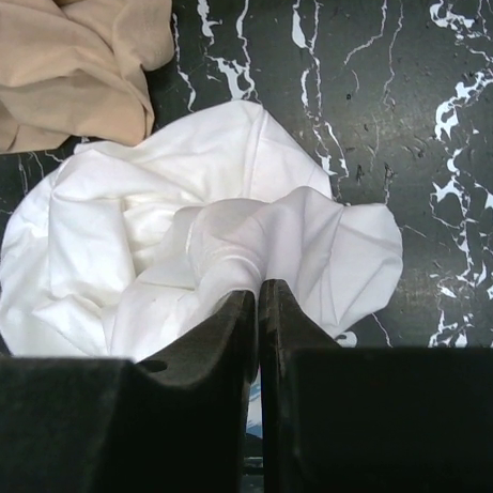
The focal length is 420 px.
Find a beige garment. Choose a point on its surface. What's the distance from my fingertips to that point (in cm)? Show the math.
Where the fingertips would meet: pixel (260, 287), depth ≈ 14.9 cm
Beige garment: pixel (36, 73), depth ≈ 28.4 cm
Forward = object depth − fingertip depth = 28.4 − 14.9 = 13.5 cm
Right of the fingertips ≈ -16.0 cm
Down from the fingertips ≈ -13.1 cm
Total distance = √(forward² + right² + down²) = √(13.5² + (-16.0)² + (-13.1)²) = 24.7 cm
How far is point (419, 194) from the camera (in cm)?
31.2
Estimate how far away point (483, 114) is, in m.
0.299
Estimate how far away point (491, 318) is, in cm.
31.7
